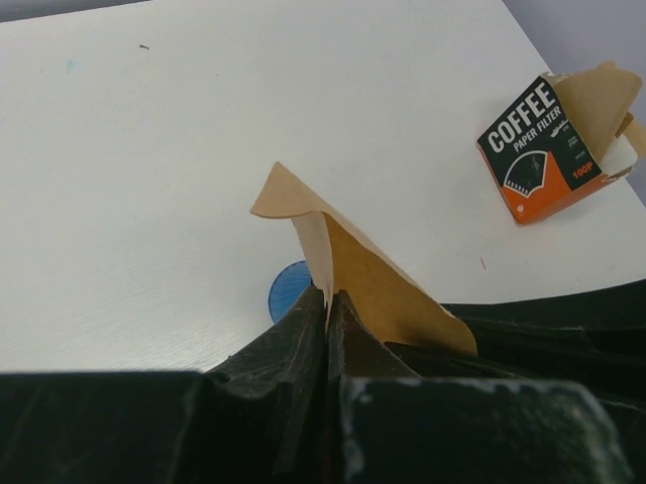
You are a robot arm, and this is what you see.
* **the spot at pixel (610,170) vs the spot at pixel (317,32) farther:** The spot at pixel (317,32).
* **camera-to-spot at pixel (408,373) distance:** 7.7 cm.
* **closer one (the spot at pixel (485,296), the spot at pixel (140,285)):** The spot at pixel (140,285).
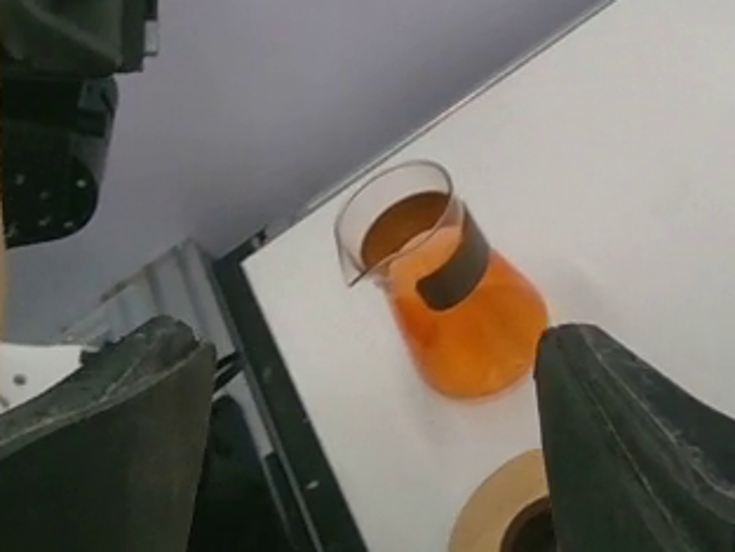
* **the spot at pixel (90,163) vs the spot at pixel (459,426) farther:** The spot at pixel (459,426).
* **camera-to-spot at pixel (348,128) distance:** 83.7 cm.
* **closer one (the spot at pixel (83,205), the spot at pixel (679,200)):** The spot at pixel (83,205).
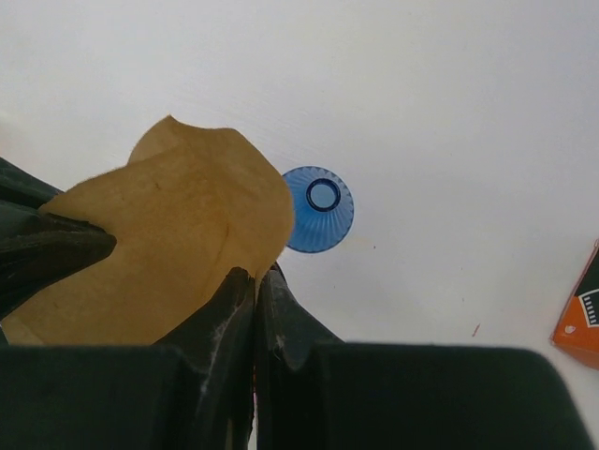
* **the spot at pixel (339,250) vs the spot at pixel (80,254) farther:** The spot at pixel (339,250).
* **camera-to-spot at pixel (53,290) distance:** 13.5 cm.
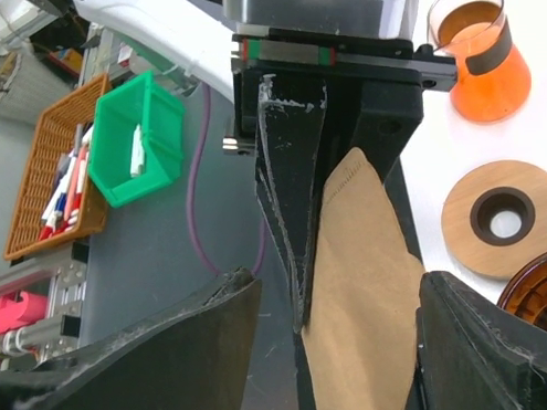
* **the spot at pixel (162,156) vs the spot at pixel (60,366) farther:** The spot at pixel (162,156).
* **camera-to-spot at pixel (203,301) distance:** 11.2 cm.
